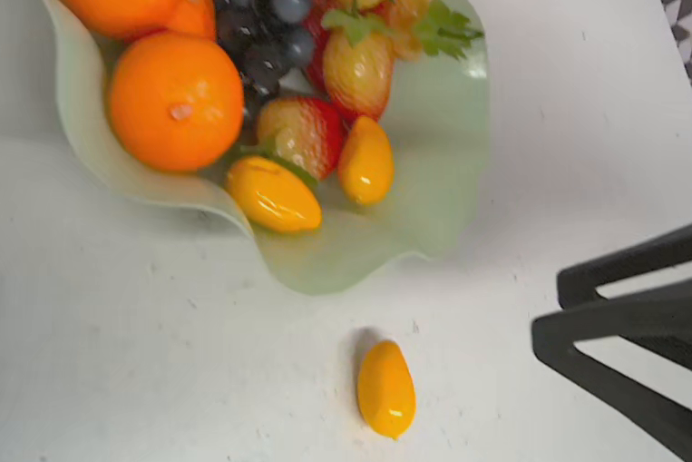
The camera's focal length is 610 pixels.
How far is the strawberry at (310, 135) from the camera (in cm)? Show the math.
True span: about 4.0 cm
Opposite edges: (261, 111), (341, 150)
Apparent span = sqrt((341 - 261)^2 + (150 - 111)^2) = 89 px
Depth = focal length * true span / apparent span = 610 * 4.0 / 89 = 27.4 cm
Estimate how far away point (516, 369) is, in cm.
34.8
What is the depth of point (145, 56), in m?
0.198
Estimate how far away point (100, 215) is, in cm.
22.9
